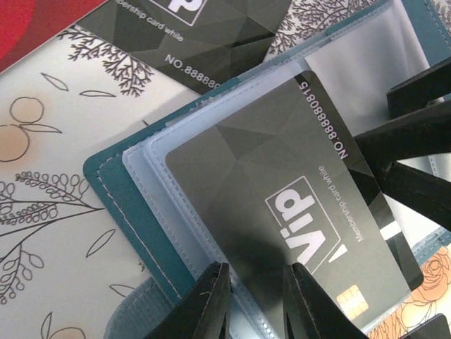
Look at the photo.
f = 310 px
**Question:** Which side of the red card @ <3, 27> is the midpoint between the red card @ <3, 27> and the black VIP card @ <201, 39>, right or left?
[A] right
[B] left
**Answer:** [A]

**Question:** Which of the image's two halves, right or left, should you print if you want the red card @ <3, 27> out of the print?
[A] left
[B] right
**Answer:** [B]

